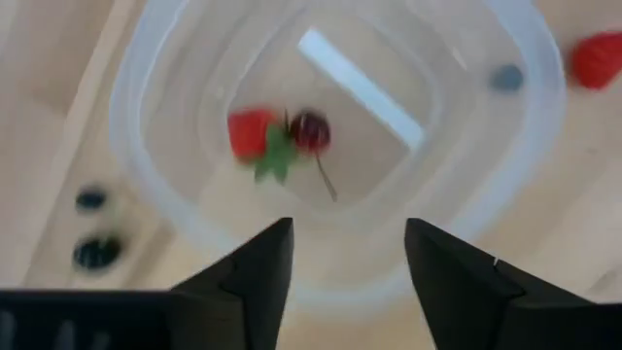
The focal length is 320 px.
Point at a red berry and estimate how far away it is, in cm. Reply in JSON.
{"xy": [597, 53], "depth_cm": 15.1}
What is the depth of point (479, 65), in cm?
17.1
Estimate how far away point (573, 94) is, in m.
0.172
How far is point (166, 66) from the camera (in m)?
0.181
